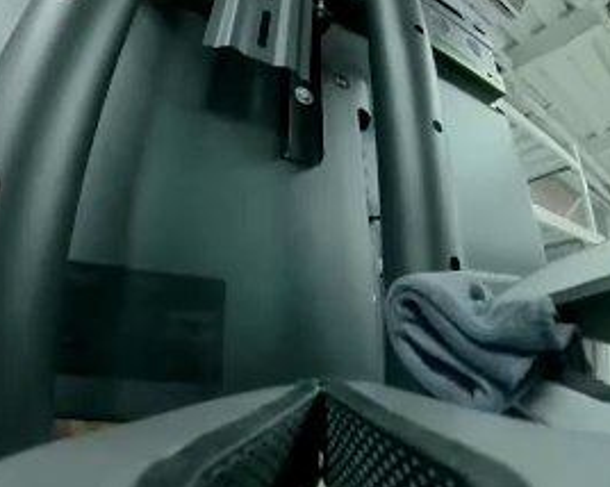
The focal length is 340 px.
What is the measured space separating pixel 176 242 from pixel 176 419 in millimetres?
124

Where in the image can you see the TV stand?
(73,80)

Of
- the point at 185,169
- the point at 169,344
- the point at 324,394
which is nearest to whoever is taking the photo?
the point at 324,394

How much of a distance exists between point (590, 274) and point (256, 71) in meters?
0.259

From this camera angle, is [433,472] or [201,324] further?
[201,324]

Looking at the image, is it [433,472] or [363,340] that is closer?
[433,472]

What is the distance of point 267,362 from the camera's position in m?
0.201

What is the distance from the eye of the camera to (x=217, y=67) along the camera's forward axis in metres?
0.237

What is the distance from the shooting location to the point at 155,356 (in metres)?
0.176

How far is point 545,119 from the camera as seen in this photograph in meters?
2.155

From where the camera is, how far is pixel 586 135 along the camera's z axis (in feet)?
8.595

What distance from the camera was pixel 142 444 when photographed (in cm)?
7.5

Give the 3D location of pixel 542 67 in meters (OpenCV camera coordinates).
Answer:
(1.621, -1.171, 1.860)

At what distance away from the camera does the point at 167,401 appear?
0.563ft

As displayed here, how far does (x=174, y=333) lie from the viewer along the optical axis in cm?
18.3

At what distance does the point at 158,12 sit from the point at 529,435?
0.321 metres

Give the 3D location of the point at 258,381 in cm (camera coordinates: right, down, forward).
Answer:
(-2.7, 8.1, 19.6)

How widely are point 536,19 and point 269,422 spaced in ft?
7.278
